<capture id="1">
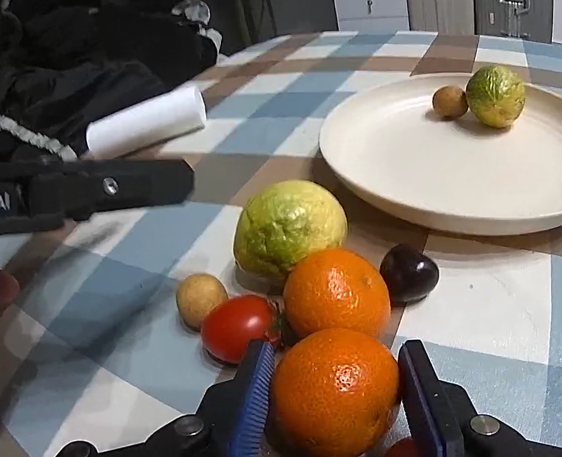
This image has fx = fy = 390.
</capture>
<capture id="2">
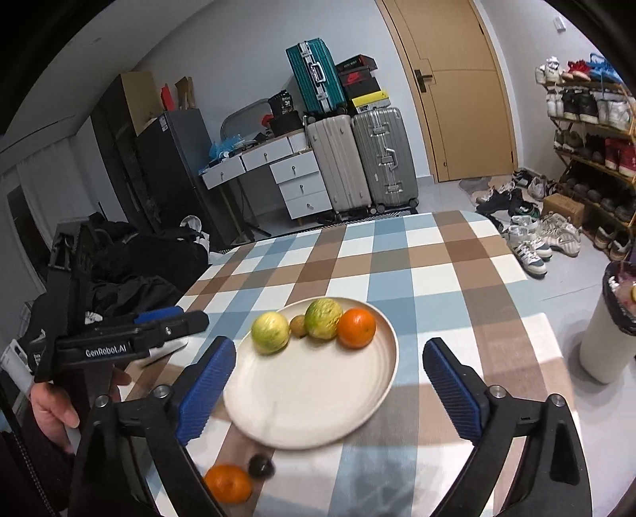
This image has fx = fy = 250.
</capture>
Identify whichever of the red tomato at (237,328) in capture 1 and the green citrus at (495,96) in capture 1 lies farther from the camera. The green citrus
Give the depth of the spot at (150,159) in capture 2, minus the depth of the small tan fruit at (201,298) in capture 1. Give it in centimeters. 149.8 centimeters
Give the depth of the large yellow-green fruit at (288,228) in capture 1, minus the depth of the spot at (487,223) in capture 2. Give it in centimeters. -23.6 centimeters
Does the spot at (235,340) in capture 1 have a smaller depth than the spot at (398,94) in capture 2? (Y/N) Y
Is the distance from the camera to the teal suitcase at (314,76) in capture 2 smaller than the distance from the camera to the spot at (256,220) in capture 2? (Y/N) Y
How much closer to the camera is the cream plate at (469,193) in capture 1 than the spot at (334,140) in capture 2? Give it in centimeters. 128.6 centimeters
